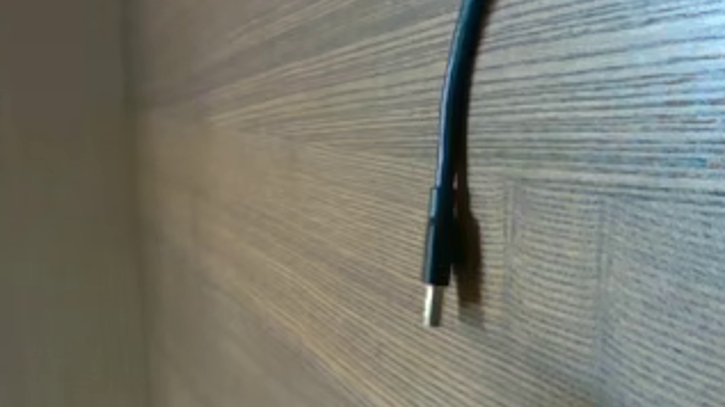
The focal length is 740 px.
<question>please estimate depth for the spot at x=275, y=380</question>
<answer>Around 39.1 cm.</answer>
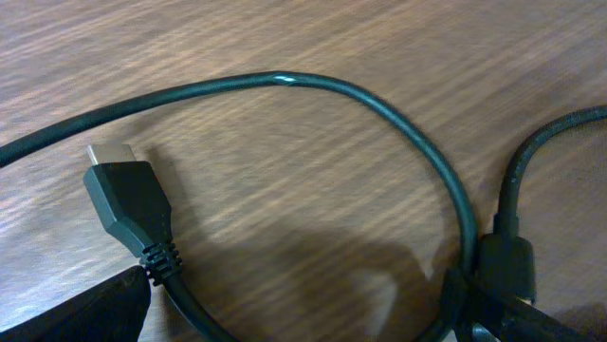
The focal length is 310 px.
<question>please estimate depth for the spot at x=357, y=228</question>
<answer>Around 11.2 cm.</answer>
